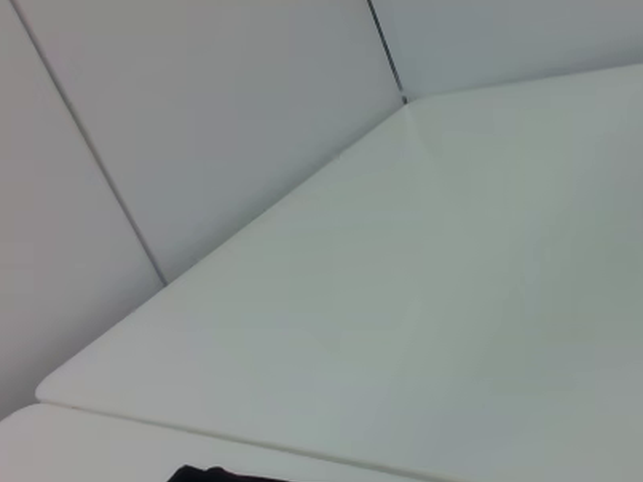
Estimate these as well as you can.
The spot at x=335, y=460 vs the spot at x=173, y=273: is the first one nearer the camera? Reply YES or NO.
YES.

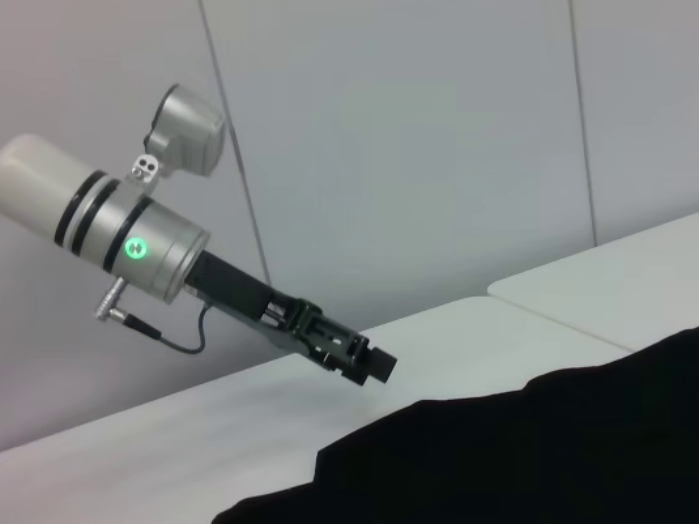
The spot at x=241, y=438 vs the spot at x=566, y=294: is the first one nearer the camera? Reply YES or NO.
YES.

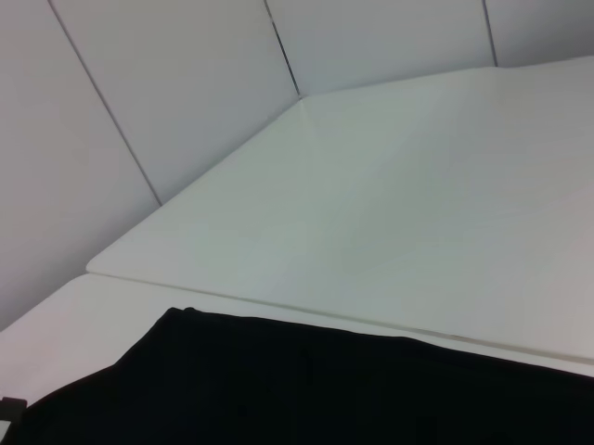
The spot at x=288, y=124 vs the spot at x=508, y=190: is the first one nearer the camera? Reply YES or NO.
NO.

